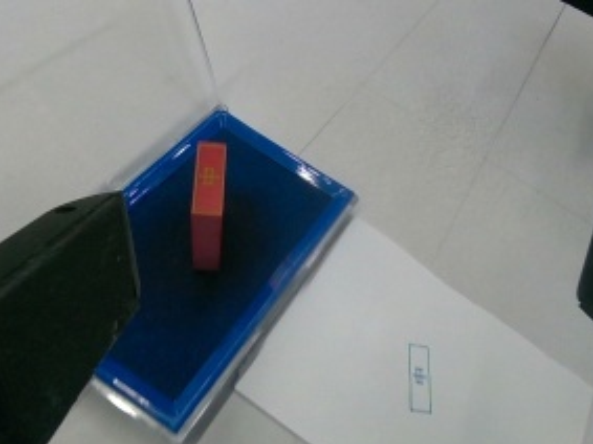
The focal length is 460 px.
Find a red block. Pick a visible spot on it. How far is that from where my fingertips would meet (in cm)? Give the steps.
Where the fingertips would meet: pixel (347, 231), depth ≈ 10.8 cm
Red block: pixel (208, 200), depth ≈ 15.5 cm
Ahead = object depth − fingertip depth = 15.5 − 10.8 = 4.7 cm
Right of the fingertips ≈ -4.5 cm
Down from the fingertips ≈ -1.3 cm
Distance = √(ahead² + right² + down²) = √(4.7² + (-4.5)² + (-1.3)²) = 6.6 cm
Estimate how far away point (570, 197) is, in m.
0.289
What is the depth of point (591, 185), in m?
0.301
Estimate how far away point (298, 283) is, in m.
0.210
